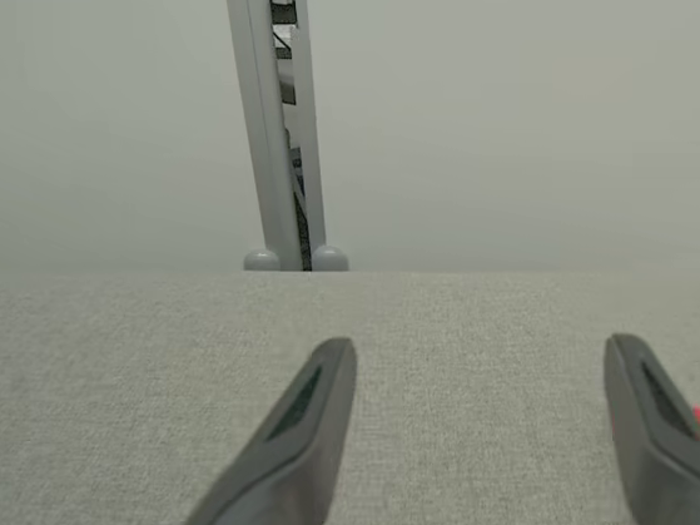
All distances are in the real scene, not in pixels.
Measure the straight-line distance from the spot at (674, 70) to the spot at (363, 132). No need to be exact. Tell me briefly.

Roughly 0.32 m.

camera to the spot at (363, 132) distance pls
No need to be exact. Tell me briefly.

It's 0.65 m away.

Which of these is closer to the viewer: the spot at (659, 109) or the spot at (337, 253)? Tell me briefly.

The closer one is the spot at (659, 109).

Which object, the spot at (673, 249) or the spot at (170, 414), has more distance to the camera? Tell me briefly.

The spot at (673, 249) is deeper.

